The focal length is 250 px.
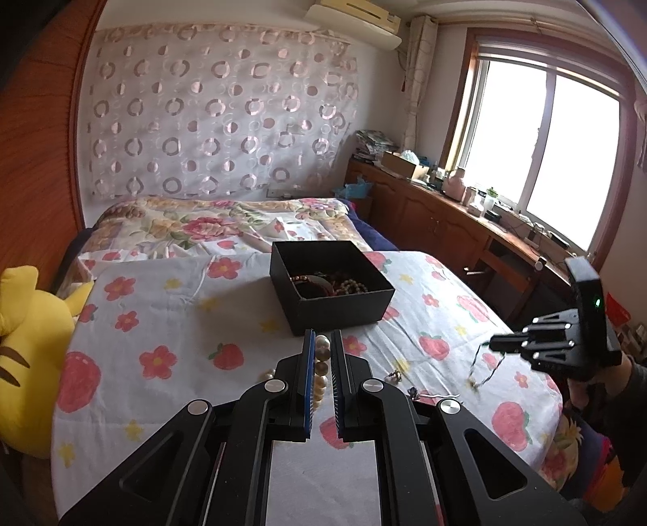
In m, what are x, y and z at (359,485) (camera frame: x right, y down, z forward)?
(0.030, 0.177, 0.153)

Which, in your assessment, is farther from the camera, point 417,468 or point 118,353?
point 118,353

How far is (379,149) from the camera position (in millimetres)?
1963

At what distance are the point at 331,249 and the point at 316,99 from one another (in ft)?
6.376

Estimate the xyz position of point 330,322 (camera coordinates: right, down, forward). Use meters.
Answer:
(0.009, 0.056, 0.291)

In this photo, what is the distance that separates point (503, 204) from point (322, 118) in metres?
1.611

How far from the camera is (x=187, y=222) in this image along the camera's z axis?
1.011m

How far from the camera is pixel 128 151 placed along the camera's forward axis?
1.279 meters

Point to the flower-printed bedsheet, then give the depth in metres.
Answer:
[202,307], 0.287 metres

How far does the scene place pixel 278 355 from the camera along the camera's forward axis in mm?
257

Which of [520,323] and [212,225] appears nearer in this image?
[520,323]

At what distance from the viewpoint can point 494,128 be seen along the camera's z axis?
1370 mm

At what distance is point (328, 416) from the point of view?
209 mm

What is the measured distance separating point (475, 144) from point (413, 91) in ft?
2.330

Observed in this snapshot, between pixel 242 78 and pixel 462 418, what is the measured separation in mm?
2119

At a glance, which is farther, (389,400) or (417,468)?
(389,400)

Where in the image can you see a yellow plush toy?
[28,356]

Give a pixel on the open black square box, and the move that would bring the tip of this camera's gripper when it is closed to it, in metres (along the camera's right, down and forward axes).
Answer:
[332, 283], offset (0.013, -0.023, 0.232)

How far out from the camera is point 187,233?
2.992 feet

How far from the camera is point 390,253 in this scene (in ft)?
1.711
